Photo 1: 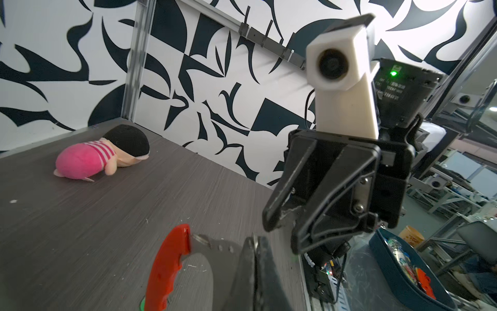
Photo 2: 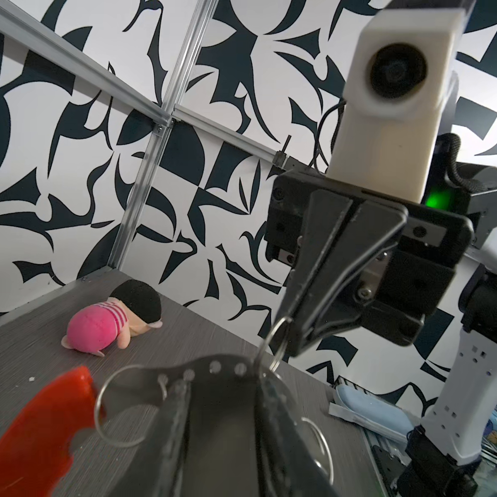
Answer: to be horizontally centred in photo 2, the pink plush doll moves right.
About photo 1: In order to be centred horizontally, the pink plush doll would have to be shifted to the right.
